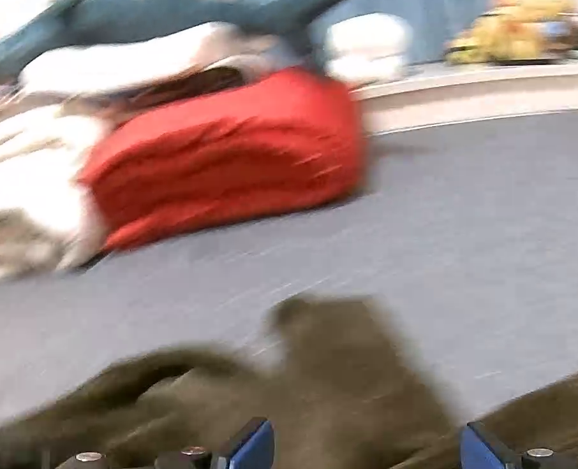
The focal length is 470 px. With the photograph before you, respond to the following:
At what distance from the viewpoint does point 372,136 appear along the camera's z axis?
1.346 metres

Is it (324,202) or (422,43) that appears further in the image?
(422,43)

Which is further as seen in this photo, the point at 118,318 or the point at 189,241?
the point at 189,241

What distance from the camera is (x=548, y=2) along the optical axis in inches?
46.92

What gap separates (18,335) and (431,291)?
0.763 meters

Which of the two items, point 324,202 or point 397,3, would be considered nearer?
point 324,202

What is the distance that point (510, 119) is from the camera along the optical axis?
119.9 centimetres

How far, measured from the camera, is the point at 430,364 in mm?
416

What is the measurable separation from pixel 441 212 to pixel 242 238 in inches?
14.26

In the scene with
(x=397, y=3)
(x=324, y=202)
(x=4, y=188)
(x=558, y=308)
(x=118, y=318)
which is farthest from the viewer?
(x=397, y=3)

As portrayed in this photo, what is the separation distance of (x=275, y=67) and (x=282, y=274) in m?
0.561

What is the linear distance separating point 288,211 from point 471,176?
0.359 m

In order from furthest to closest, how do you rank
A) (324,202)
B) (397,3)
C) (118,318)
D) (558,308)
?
1. (397,3)
2. (324,202)
3. (118,318)
4. (558,308)

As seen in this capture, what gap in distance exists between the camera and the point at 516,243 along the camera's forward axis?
58.2cm

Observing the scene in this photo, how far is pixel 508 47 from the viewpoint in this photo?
129.1cm

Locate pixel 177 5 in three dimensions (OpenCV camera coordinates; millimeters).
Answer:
(-288, -567, 1065)

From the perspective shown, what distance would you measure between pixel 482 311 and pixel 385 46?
42.13 inches

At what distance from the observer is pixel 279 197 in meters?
0.924

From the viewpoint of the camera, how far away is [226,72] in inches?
38.75

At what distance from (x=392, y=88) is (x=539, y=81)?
0.416 meters

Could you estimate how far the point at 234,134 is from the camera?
2.865 feet

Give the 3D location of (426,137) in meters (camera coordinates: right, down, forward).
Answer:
(0.348, -0.262, 1.202)

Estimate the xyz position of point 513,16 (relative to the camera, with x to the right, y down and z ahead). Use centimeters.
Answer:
(65.2, -71.5, 127.4)
